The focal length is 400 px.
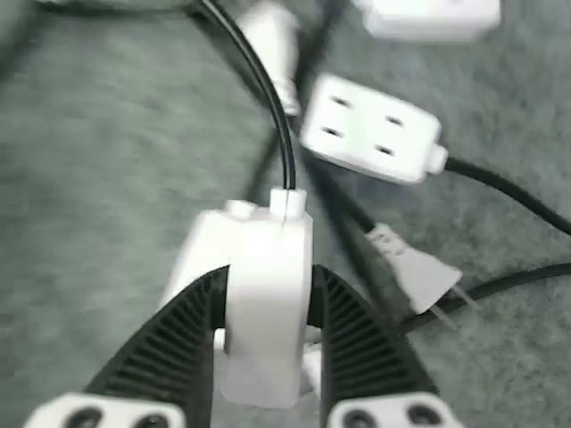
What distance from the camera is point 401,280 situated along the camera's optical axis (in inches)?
6.76

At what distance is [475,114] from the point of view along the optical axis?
0.180 metres

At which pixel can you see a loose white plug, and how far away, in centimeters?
[417,281], 17.0 centimeters

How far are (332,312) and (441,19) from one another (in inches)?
4.89

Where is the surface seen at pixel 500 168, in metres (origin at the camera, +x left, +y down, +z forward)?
(-0.092, -0.021, 0.180)

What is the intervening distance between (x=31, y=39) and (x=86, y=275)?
10.5 centimetres

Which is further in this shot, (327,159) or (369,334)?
(327,159)

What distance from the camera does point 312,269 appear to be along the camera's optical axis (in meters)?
0.126

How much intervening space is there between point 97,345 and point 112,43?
13.3cm

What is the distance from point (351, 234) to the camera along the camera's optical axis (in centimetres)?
17.8

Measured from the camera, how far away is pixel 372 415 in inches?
2.92

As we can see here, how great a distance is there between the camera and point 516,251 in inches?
7.11

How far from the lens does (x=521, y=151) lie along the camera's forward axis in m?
0.180

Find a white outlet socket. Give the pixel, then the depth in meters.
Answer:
[371, 124], 0.159 meters

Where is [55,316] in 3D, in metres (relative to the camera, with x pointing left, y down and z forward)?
(0.105, 0.045, 0.178)

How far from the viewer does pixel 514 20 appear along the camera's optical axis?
0.587 ft

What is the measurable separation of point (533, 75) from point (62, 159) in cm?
21.2

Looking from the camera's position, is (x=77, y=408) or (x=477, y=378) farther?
(x=477, y=378)

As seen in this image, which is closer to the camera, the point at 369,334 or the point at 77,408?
the point at 77,408
